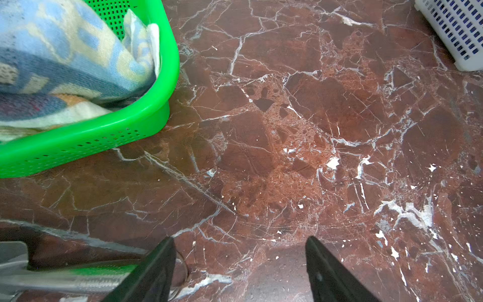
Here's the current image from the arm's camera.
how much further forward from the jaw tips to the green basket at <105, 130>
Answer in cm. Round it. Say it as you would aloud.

six centimetres

